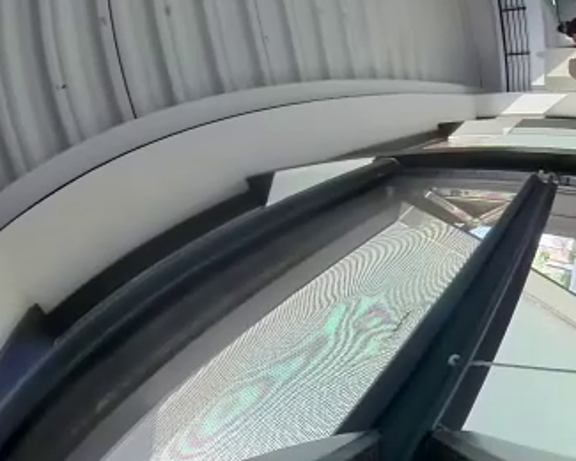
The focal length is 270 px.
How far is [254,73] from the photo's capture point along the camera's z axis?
1.530m

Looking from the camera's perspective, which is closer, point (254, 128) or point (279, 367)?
point (279, 367)

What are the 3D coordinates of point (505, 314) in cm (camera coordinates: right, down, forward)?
(11.8, 4.3, 10.9)

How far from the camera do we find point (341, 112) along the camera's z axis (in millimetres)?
1456

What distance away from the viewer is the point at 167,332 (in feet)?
1.073

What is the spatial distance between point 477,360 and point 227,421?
1.009 ft

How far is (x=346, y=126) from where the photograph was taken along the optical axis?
1491mm

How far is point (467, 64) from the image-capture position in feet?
9.319

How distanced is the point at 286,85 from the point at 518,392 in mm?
1543

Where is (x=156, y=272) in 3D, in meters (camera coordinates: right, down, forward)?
(-0.164, 0.045, 0.346)

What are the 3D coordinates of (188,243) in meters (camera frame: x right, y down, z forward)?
(-0.386, 0.042, 1.113)

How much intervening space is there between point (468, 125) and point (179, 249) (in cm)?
211.7

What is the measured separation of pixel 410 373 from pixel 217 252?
30.8cm

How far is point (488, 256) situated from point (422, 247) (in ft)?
1.238

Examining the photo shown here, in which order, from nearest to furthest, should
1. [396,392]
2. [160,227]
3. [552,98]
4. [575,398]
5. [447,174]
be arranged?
[396,392] → [575,398] → [447,174] → [160,227] → [552,98]

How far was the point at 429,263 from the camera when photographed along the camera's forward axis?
0.460m

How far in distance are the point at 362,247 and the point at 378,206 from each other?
93 mm

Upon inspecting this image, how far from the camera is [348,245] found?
49.3cm

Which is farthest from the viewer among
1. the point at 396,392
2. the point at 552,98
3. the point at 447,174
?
the point at 552,98

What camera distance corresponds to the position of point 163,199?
3.445 feet

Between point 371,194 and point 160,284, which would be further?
point 371,194

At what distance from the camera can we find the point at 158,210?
1044mm

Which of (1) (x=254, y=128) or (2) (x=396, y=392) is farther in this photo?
(1) (x=254, y=128)
